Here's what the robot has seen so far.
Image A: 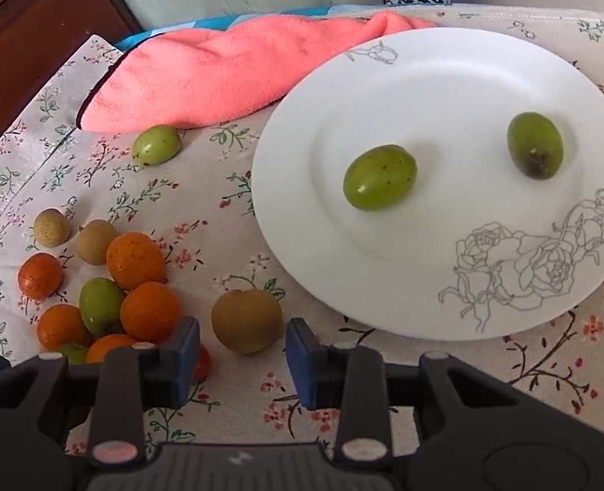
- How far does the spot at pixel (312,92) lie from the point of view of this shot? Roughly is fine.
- Roughly 0.25 m.
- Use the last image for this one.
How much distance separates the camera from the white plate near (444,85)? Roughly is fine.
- Roughly 0.23 m.
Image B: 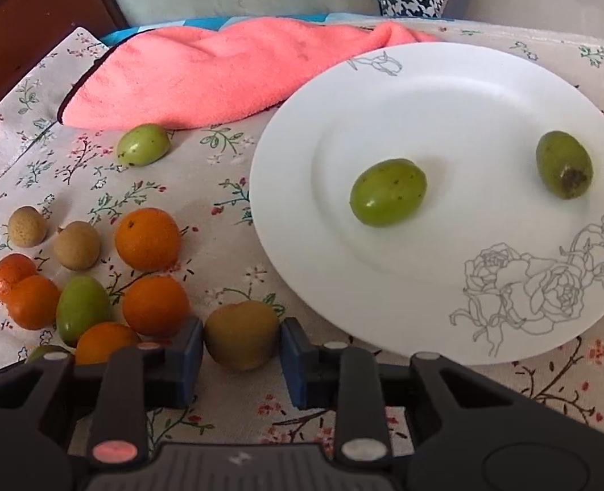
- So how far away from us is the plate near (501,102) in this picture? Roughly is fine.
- Roughly 0.22 m.
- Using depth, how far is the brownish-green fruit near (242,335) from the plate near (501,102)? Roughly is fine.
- Roughly 0.20 m.
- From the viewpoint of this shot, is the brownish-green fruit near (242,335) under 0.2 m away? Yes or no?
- Yes.
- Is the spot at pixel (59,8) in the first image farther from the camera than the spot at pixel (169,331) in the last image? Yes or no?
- Yes.
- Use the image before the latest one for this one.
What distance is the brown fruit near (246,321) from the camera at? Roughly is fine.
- Roughly 0.17 m.
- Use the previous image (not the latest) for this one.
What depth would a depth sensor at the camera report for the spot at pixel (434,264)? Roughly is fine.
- Roughly 0.18 m.
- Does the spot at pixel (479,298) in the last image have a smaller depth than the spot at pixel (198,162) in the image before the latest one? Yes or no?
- Yes.
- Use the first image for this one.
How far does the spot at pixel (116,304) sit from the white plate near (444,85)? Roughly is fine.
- Roughly 0.22 m.
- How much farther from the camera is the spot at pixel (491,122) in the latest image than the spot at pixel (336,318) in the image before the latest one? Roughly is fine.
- 0.04 m.
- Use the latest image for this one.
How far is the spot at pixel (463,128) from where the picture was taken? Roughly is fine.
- Roughly 0.22 m.
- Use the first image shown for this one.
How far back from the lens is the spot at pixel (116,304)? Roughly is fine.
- Roughly 0.20 m.
